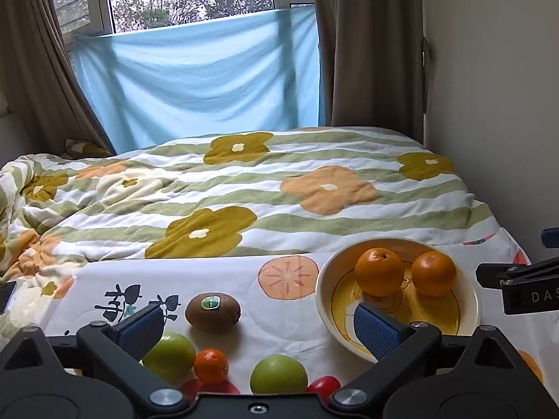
Question: If the camera image were flipped horizontally, on which side of the red tomato at (325, 385) would the kiwi appear, right or left?
Answer: right

Question: If the red tomato at (325, 385) were turned to face the phone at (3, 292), would it be facing to the left or right in the photo?
Answer: left

Question: If the arm must stay on the far side of the phone from the kiwi, which side of the phone should it be on, right or left?
Answer: left

